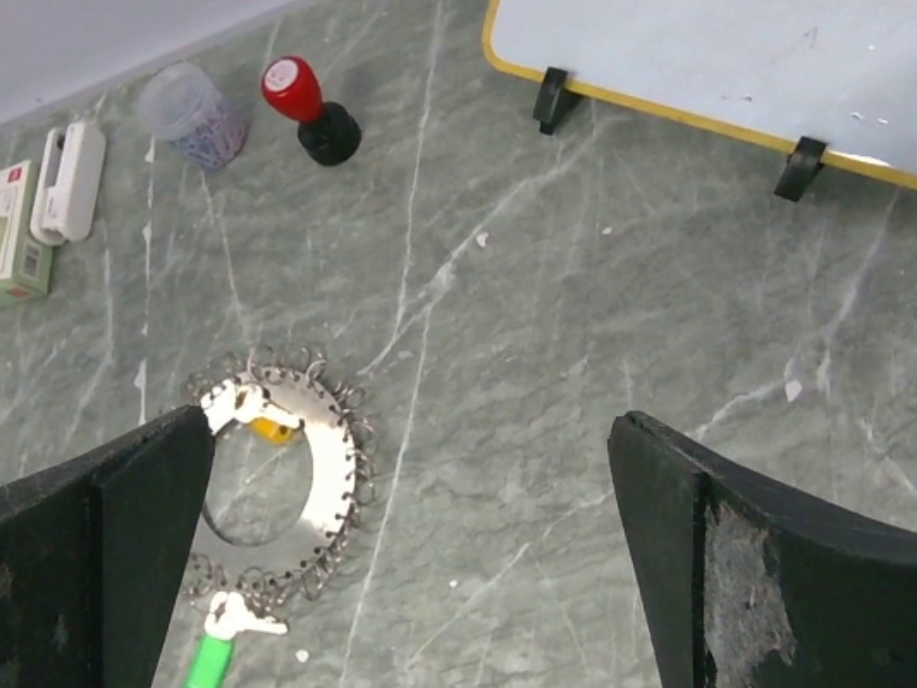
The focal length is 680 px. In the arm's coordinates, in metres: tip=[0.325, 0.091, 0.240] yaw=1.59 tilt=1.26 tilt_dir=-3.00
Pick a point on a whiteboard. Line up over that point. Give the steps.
Whiteboard: at (764, 38)
Going straight down, the gripper lands at: (589, 519)
Gap right in the picture ≈ 0.116 m
Gap up in the picture ≈ 0.232 m
Picture right, in the arm's axes = (cos(yaw), sin(yaw)) = (cos(1.59), sin(1.59)) = (-0.019, 1.000)
Picture up, in the arm's axes = (-sin(yaw), cos(yaw)) = (-1.000, -0.019)
Move = gap right × picture right + gap up × picture up = 0.116 × (-0.019, 1.000) + 0.232 × (-1.000, -0.019) = (-0.234, 0.112) m
Goal = tip + move = (0.325, 0.091) + (-0.234, 0.112) = (0.091, 0.203) m
Distance to move = √((-0.234)² + 0.112²) = 0.259 m
Lined up already (within 0.02 m)? 0.259 ≥ 0.02, so no
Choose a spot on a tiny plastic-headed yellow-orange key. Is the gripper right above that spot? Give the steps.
Tiny plastic-headed yellow-orange key: at (272, 432)
Going straight down, the gripper lands at: (589, 519)
Gap right in the picture ≈ -0.191 m
Gap up in the picture ≈ 0.059 m
Picture right, in the arm's axes = (cos(yaw), sin(yaw)) = (cos(1.59), sin(1.59)) = (-0.019, 1.000)
Picture up, in the arm's axes = (-sin(yaw), cos(yaw)) = (-1.000, -0.019)
Move = gap right × picture right + gap up × picture up = -0.191 × (-0.019, 1.000) + 0.059 × (-1.000, -0.019) = (-0.055, -0.192) m
Goal = tip + move = (0.325, 0.091) + (-0.055, -0.192) = (0.270, -0.101) m
Distance to move = √((-0.055)² + (-0.192)²) = 0.200 m
Lined up (within 0.02 m)? 0.200 ≥ 0.02, so no
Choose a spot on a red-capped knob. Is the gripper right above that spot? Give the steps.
Red-capped knob: at (291, 88)
Going straight down, the gripper lands at: (589, 519)
Gap right in the picture ≈ -0.151 m
Gap up in the picture ≈ 0.259 m
Picture right, in the arm's axes = (cos(yaw), sin(yaw)) = (cos(1.59), sin(1.59)) = (-0.019, 1.000)
Picture up, in the arm's axes = (-sin(yaw), cos(yaw)) = (-1.000, -0.019)
Move = gap right × picture right + gap up × picture up = -0.151 × (-0.019, 1.000) + 0.259 × (-1.000, -0.019) = (-0.256, -0.156) m
Goal = tip + move = (0.325, 0.091) + (-0.256, -0.156) = (0.069, -0.065) m
Distance to move = √((-0.256)² + (-0.156)²) = 0.300 m
Lined up (within 0.02 m)? 0.300 ≥ 0.02, so no
